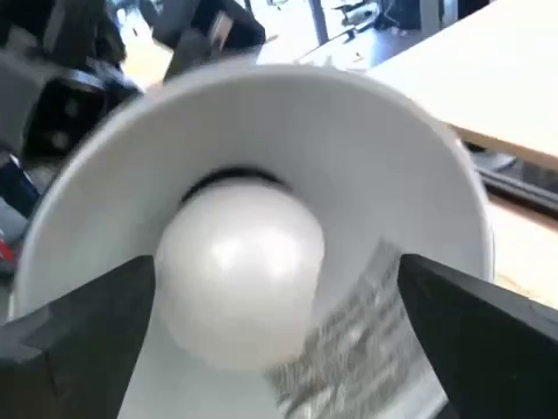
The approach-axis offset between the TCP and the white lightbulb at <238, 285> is 0.005m.
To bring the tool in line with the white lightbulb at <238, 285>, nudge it left.
